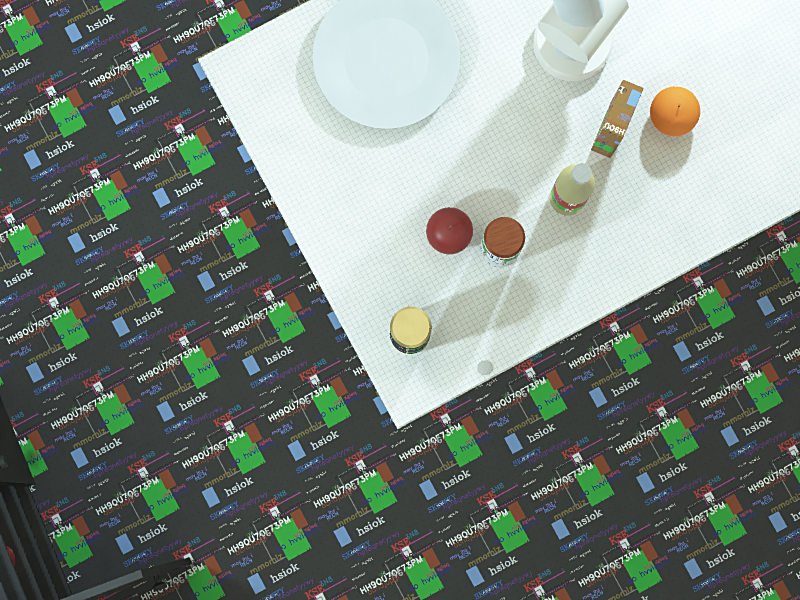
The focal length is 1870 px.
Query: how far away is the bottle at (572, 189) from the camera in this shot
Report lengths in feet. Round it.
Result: It's roughly 10 ft from the lens.
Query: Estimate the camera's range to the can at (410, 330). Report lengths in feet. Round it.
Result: Close to 10 ft.
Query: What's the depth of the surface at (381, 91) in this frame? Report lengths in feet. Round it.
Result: Its depth is about 10 ft.
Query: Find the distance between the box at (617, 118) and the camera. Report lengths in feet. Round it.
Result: Close to 10 ft.
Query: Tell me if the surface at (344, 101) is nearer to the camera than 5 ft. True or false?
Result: False.
